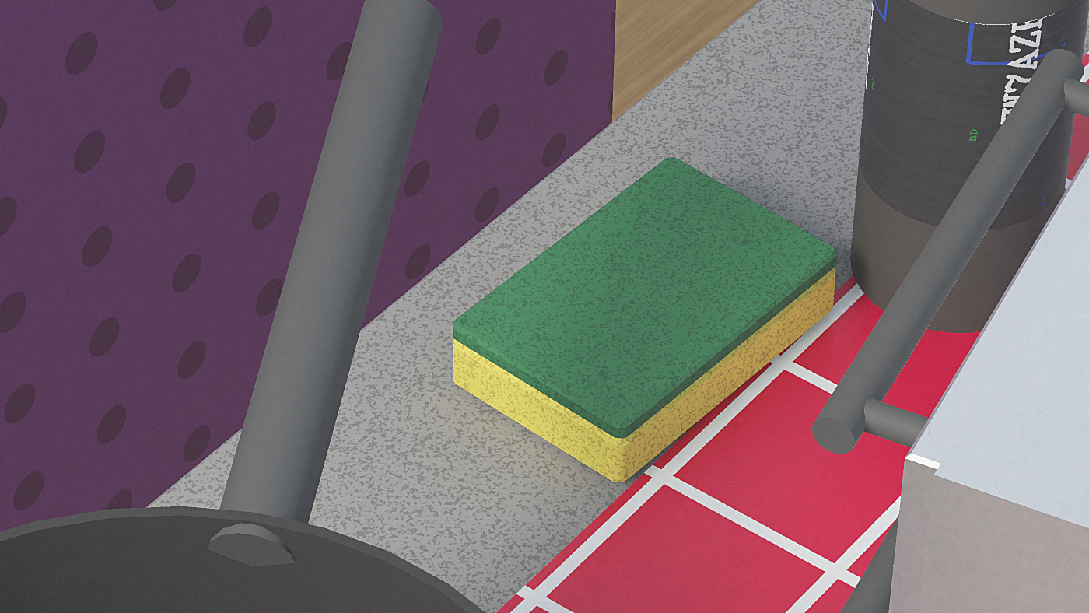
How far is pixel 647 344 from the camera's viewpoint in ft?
3.78

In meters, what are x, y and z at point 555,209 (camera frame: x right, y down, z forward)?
(0.003, -0.029, 1.230)

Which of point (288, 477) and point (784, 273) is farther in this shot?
point (784, 273)

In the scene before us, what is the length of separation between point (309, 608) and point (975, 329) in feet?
0.92

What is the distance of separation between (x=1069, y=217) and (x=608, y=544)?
0.737 ft

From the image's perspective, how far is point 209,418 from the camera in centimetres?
170.4

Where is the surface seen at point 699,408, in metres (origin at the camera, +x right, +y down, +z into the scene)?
(0.044, 0.029, 1.159)

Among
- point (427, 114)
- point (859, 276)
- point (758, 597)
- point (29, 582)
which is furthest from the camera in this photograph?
point (427, 114)

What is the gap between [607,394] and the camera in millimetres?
1137

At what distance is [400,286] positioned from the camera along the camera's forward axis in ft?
5.86

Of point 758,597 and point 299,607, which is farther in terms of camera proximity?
point 758,597

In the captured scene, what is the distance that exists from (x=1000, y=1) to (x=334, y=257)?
20.8cm

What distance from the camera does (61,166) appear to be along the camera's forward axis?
5.036ft

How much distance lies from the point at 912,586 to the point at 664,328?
25.1cm

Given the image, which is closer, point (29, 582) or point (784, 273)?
point (29, 582)

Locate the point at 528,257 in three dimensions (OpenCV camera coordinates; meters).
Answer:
(-0.005, -0.014, 1.215)

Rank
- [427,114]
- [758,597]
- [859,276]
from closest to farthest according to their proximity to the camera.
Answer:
[758,597]
[859,276]
[427,114]

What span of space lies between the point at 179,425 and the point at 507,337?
21.74 inches

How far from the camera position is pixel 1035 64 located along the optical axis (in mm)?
1128

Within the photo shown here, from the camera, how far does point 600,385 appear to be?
3.741 feet

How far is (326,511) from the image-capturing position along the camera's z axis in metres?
1.14

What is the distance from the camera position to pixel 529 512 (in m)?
1.14

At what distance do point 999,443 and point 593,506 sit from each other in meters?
0.28
